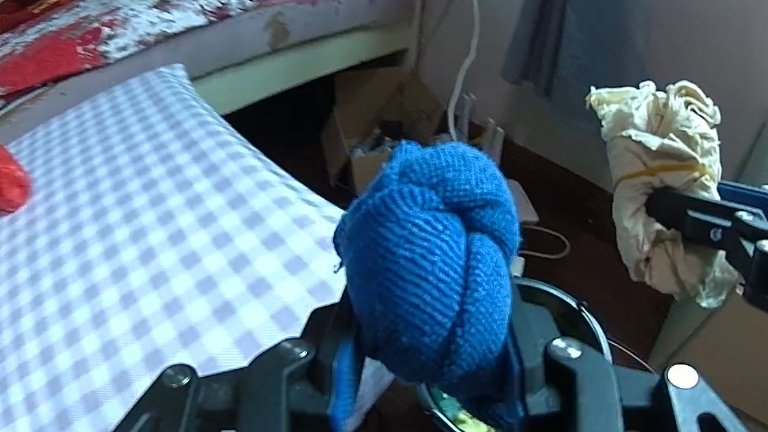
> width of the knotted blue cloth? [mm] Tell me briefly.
38 mm or so.
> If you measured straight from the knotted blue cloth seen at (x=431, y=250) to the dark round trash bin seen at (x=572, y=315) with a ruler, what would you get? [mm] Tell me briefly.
Around 458 mm.
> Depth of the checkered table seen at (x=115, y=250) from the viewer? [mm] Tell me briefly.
240 mm.
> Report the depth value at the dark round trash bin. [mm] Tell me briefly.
467 mm.
